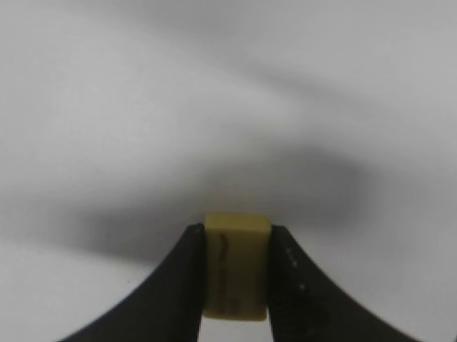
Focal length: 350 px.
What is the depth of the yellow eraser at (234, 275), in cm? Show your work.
Real size ≈ 3.3 cm
Endpoints: (232, 320), (238, 213)
Size in the image = sqrt((238 - 232)^2 + (320 - 213)^2) = 107 px
Depth = focal length * real size / size in the image = 350 * 3.3 / 107 = 10.8 cm
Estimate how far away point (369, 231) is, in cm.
12.4
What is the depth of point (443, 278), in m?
0.13
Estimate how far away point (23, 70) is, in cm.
10.4
